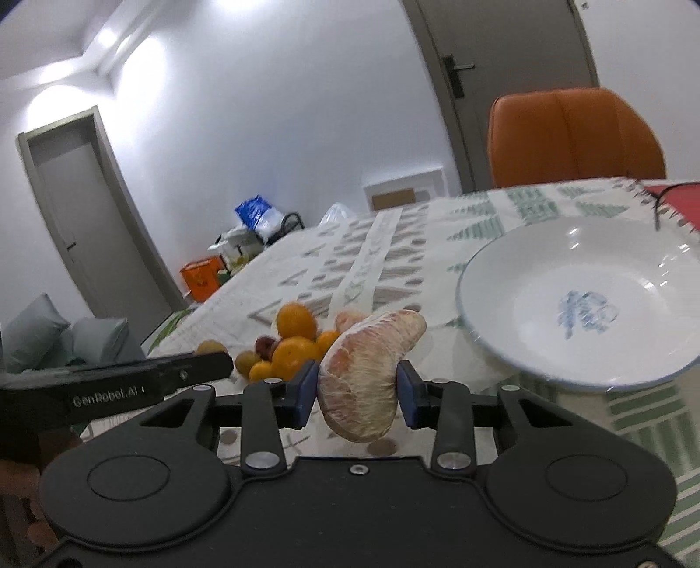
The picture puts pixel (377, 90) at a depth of 147.2cm.
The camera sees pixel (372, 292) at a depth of 33.3cm.
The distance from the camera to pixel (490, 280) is 24.6cm.
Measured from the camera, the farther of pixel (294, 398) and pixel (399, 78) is pixel (399, 78).
